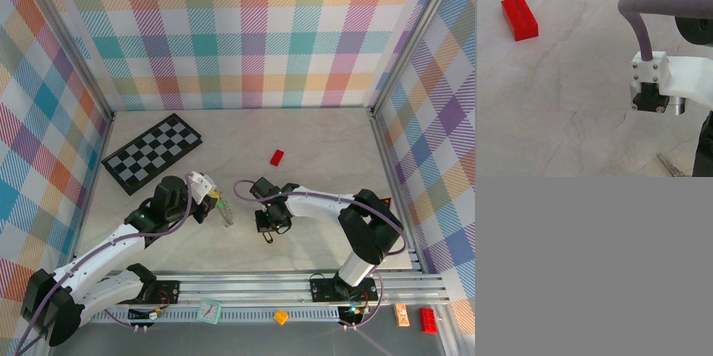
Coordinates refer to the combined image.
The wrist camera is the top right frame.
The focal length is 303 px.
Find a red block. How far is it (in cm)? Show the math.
Location: (520, 17)
Endpoints: (507, 23), (532, 12)
Size in the image = √((532 - 507)² + (23 - 12)²) = 27 px
Actual size ≈ 3.6 cm
Distance from the camera = focal length × actual size / size in the image = 303 × 3.6 / 27 = 40.4 cm
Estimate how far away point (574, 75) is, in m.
0.358
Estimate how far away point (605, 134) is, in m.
0.314
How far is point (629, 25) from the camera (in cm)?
41.5
